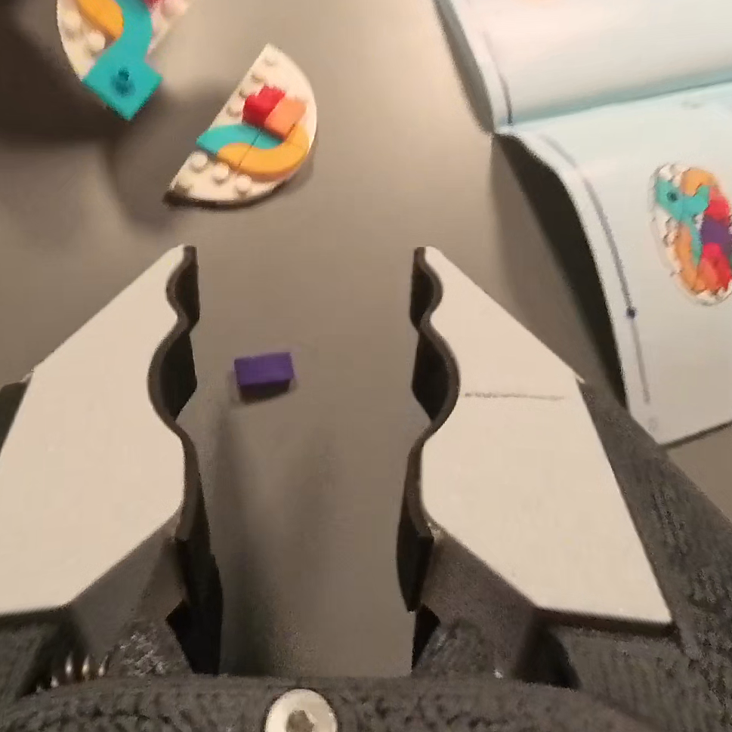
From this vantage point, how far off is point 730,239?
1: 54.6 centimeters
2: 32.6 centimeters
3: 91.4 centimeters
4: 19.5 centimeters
4
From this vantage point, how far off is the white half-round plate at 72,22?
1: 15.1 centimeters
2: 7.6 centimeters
1
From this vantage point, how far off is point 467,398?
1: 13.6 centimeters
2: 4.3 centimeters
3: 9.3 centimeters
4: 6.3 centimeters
3
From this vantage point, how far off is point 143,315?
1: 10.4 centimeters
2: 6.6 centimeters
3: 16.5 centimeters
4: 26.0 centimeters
1
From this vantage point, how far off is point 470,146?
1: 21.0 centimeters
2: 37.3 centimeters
1
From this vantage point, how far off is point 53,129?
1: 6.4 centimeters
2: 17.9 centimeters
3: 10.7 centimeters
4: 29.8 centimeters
2
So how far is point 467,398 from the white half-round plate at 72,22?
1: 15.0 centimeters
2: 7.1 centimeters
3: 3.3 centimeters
1
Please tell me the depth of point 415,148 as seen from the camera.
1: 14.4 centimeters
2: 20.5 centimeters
2
